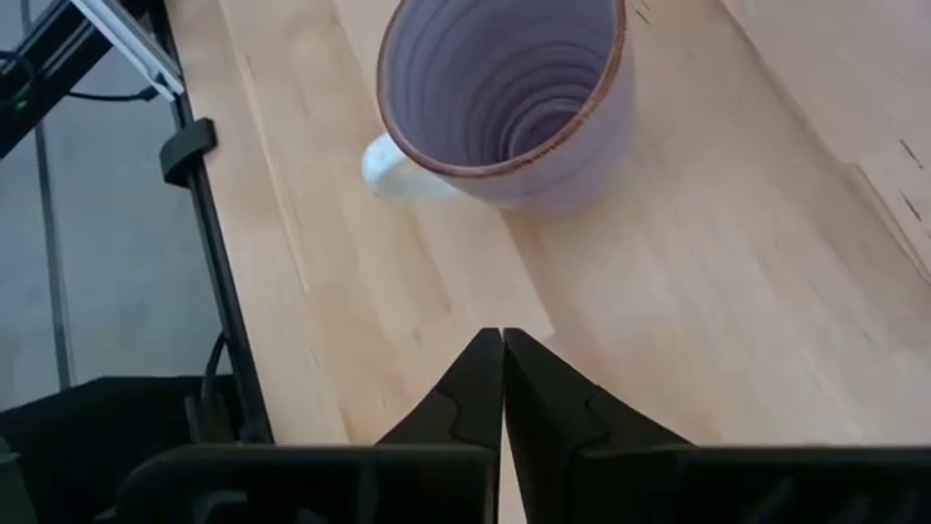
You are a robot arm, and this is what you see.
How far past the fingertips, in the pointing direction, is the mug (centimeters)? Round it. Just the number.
13
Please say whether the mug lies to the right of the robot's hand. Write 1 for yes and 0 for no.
1
